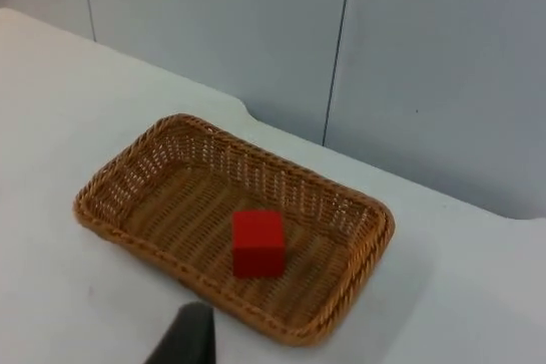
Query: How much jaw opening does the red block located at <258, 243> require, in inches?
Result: 1.9 in
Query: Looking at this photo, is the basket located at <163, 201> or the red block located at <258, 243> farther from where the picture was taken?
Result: The basket
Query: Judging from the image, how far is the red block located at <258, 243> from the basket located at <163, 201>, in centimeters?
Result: 16.0 cm
